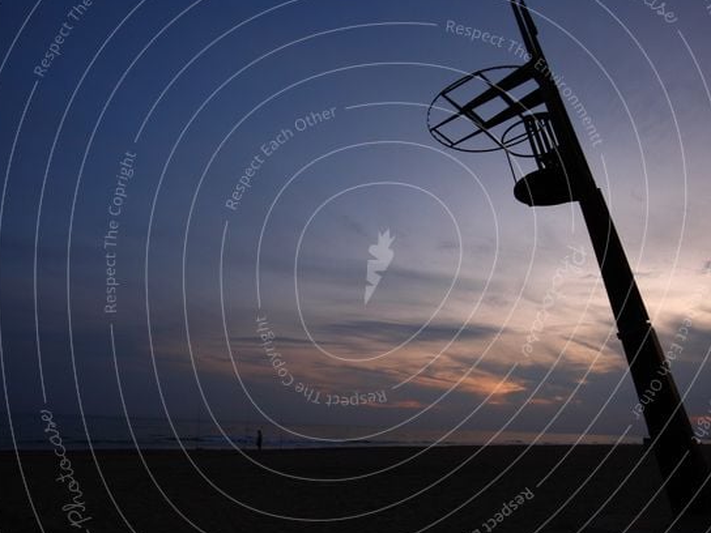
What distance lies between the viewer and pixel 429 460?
1644 inches

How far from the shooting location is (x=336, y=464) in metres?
35.8

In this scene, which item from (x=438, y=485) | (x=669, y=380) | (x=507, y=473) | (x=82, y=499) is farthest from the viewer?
(x=507, y=473)

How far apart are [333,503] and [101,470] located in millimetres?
14751

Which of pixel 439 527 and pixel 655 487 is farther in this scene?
pixel 655 487

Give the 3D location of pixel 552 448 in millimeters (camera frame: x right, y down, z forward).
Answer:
(22337, 20712, 63977)

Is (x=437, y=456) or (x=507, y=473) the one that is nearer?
(x=507, y=473)

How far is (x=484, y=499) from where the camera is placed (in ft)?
70.5

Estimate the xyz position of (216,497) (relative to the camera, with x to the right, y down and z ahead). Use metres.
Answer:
(-5.13, 8.55, 21.21)

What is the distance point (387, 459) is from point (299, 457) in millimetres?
6561

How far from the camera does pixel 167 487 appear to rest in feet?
76.6

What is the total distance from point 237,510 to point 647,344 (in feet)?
44.5

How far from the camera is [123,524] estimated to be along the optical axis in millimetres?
15837

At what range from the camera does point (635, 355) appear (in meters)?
12.1

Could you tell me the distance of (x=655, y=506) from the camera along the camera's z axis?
17299mm

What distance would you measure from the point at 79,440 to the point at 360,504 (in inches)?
2644

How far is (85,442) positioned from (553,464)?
5752 centimetres

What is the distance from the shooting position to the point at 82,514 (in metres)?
17.8

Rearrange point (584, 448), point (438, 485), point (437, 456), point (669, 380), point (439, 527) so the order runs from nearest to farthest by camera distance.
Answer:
point (669, 380)
point (439, 527)
point (438, 485)
point (437, 456)
point (584, 448)

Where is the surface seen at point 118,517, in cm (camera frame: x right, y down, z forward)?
(-689, 734, 1678)

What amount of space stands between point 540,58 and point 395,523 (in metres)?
13.2

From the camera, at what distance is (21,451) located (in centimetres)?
4587

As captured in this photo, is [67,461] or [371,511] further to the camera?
[67,461]
